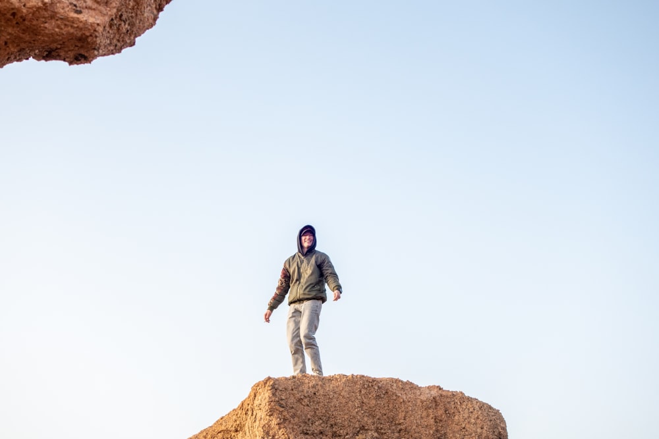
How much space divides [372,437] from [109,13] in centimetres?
421

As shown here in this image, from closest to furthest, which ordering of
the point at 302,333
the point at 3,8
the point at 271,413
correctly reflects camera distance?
the point at 3,8
the point at 271,413
the point at 302,333

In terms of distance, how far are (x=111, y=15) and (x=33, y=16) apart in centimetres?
51

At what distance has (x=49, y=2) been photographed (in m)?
4.39

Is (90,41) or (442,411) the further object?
(442,411)

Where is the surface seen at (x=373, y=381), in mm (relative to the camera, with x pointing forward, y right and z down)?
(6695, 433, 1601)

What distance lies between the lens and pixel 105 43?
488 cm

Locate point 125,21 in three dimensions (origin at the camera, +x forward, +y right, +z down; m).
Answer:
(5.00, -1.50, -1.46)

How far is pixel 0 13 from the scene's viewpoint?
4.36 m

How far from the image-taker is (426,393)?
22.5 ft

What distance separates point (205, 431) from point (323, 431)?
140 cm

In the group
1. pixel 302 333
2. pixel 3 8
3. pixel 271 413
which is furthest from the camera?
pixel 302 333

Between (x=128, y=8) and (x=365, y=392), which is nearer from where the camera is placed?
(x=128, y=8)

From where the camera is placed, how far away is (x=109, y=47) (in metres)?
4.98

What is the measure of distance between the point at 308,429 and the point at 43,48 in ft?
12.4

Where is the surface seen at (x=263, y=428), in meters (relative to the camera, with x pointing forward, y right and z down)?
(5.92, -0.57, 1.83)

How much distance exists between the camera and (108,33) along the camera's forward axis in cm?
485

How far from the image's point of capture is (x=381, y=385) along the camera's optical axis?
6.70 meters

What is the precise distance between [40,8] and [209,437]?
4213 mm

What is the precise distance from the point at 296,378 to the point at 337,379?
1.33ft

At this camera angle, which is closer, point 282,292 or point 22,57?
point 22,57

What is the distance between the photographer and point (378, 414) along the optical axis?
6.46m

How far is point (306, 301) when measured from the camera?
8.23 meters
